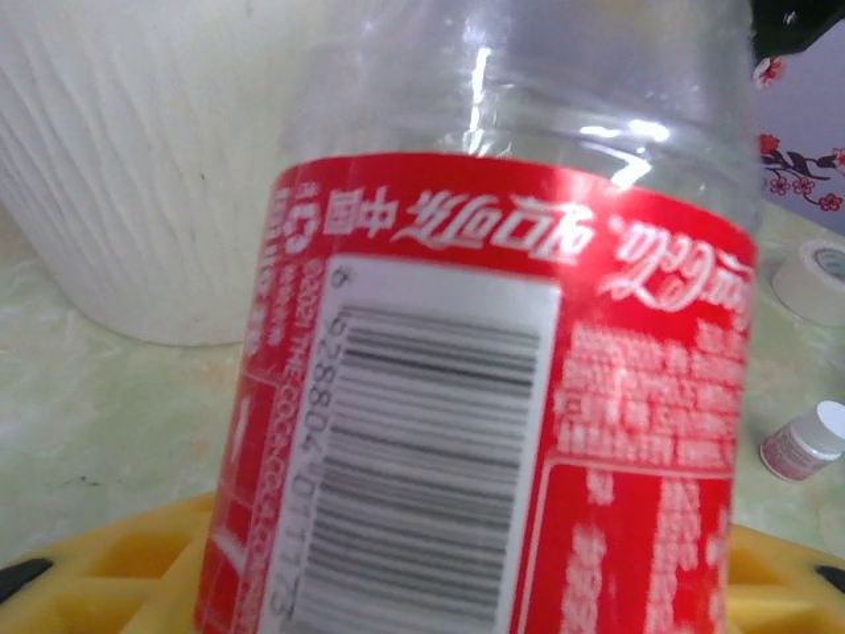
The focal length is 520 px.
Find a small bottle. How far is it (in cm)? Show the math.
Position in the image: (796, 452)
Endpoints: (795, 420), (825, 467)
Size in the image = sqrt((825 - 795)^2 + (467 - 420)^2) = 56 px
Physical size ≈ 3.0 cm
Distance = focal length * physical size / size in the image = 520 * 3.0 / 56 = 27.9 cm
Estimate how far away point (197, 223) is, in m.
0.253
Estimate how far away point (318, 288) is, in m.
0.052
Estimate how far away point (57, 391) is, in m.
0.294
